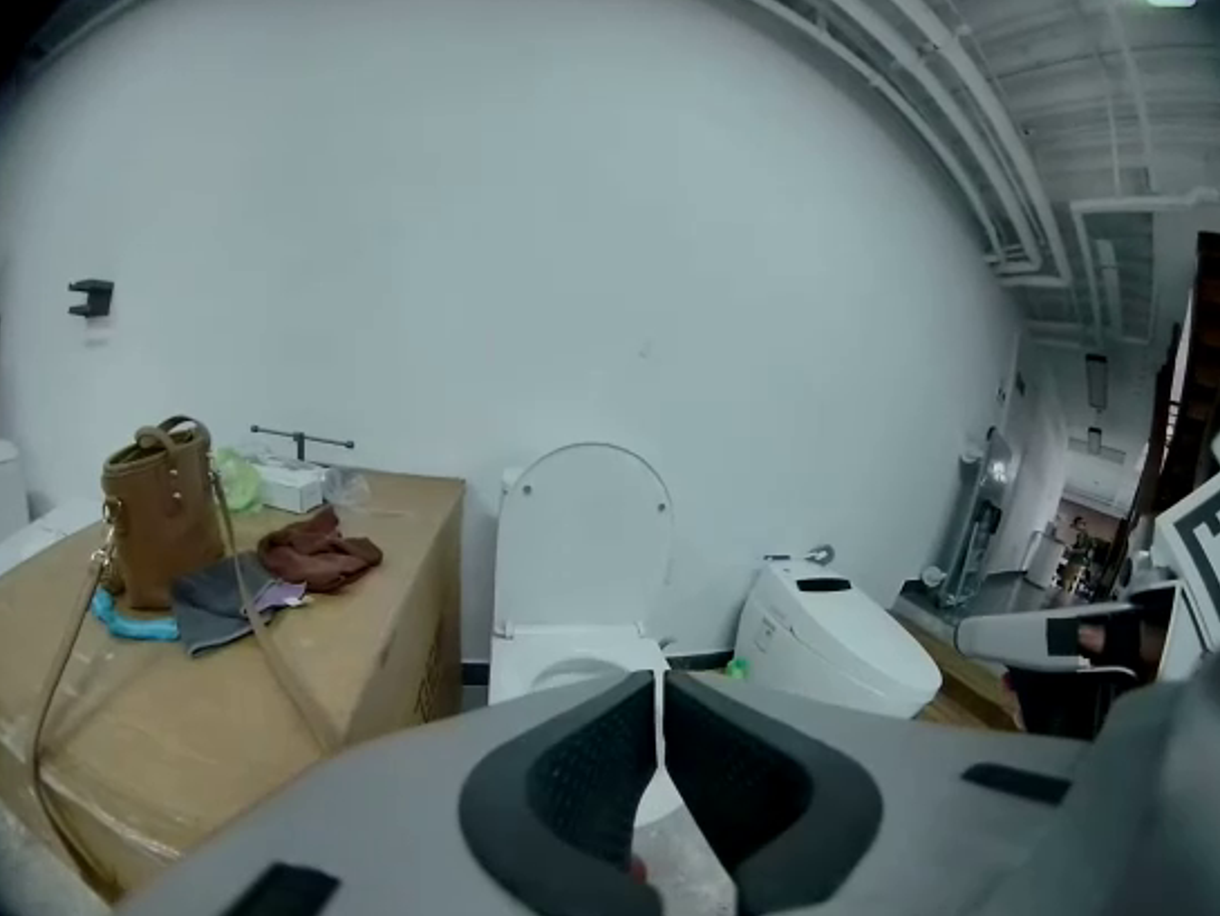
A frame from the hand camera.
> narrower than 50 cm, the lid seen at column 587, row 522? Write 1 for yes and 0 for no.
1
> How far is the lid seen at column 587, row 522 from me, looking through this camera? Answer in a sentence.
In this image, the depth of the lid seen at column 587, row 522 is roughly 65.4 cm.
